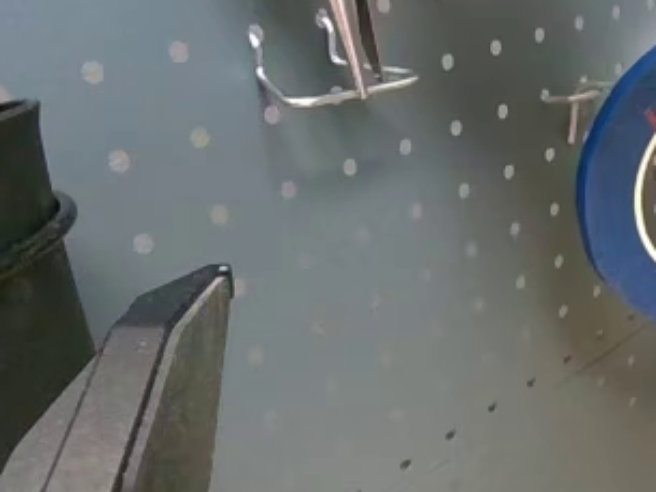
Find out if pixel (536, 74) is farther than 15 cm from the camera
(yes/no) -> yes
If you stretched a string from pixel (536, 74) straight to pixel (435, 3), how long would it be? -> ~5.6 cm
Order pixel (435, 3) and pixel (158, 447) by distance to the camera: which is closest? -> pixel (158, 447)
